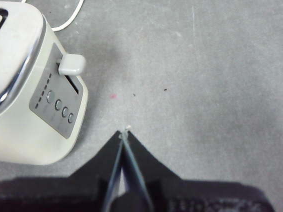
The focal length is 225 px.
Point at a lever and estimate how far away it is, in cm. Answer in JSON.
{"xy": [72, 64], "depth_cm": 26.0}
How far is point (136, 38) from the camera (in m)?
0.438
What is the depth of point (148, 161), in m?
0.093
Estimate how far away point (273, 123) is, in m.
0.324
